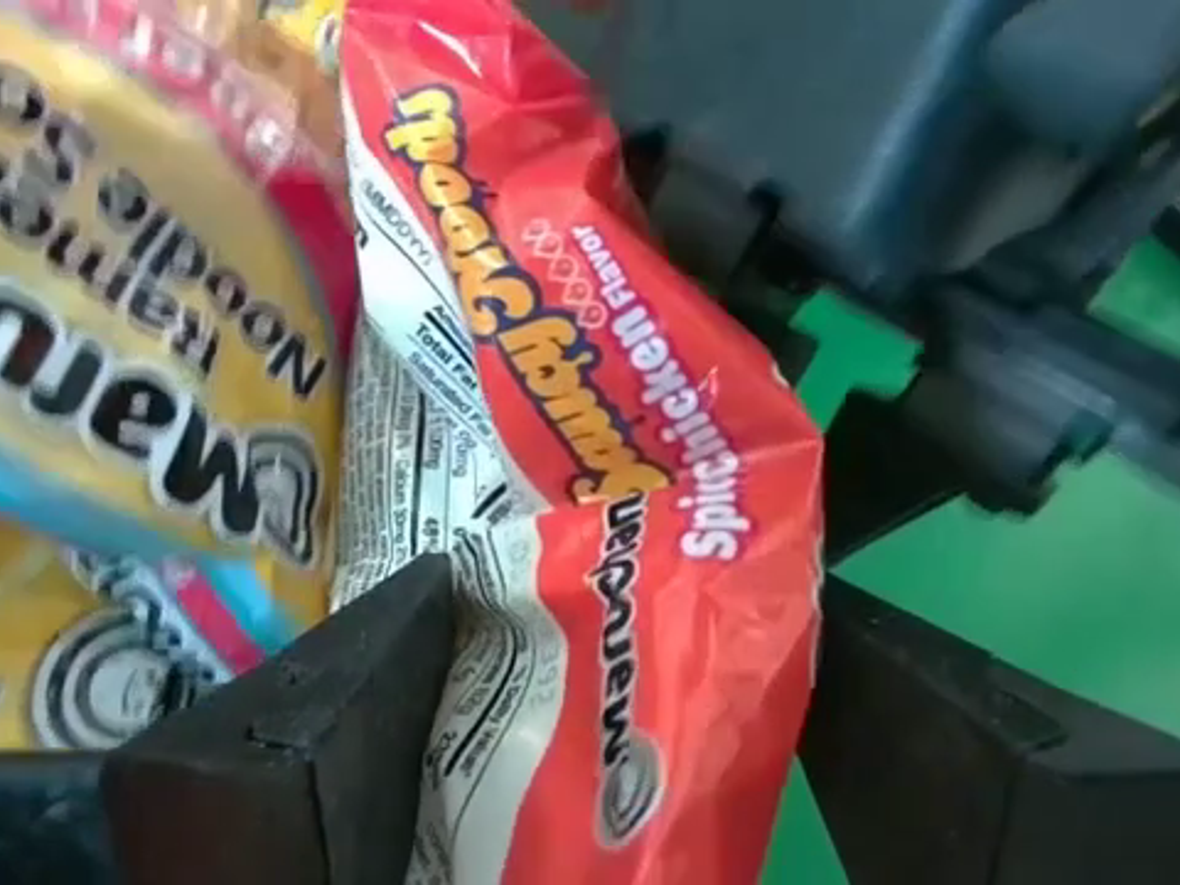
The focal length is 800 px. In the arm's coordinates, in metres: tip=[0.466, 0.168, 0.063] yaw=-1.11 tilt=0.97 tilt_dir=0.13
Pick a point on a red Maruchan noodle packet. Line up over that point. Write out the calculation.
Red Maruchan noodle packet: pixel (583, 441)
Going straight down, the gripper lands at: (611, 588)
Gap right in the image ≈ -0.016 m
Gap up in the image ≈ 0.006 m
Image right, in the arm's axes = (cos(yaw), sin(yaw)) = (cos(-1.11), sin(-1.11)) = (0.445, -0.896)
Image up, in the arm's axes = (-sin(yaw), cos(yaw)) = (0.896, 0.445)
Move = gap right × image right + gap up × image up = -0.016 × (0.445, -0.896) + 0.006 × (0.896, 0.445) = (-0.002, 0.017) m
Goal = tip + move = (0.466, 0.168) + (-0.002, 0.017) = (0.464, 0.185) m
Length of the move = √((-0.002)² + 0.017²) = 0.017 m
Lined up before the move (within 0.02 m)? 0.017 < 0.02, so yes
